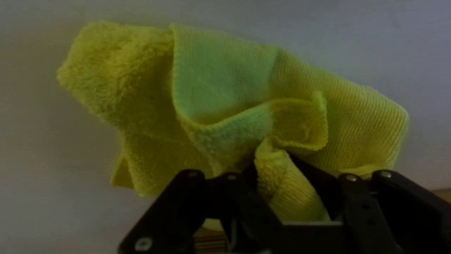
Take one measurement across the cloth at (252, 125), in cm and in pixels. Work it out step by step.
True size ≈ 17.3 cm
Endpoints: (73, 94), (398, 151)
Size in pixels = sqrt((398 - 73)^2 + (151 - 94)^2) = 330 px
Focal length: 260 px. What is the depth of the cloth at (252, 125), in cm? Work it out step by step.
Depth = focal length * true size / size in pixels = 260 * 17.3 / 330 = 13.6 cm
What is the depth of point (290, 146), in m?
0.145
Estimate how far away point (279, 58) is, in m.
0.146
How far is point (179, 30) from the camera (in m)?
0.126
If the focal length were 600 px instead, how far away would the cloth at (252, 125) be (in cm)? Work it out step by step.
Depth = focal length * true size / size in pixels = 600 * 17.3 / 330 = 31.5 cm
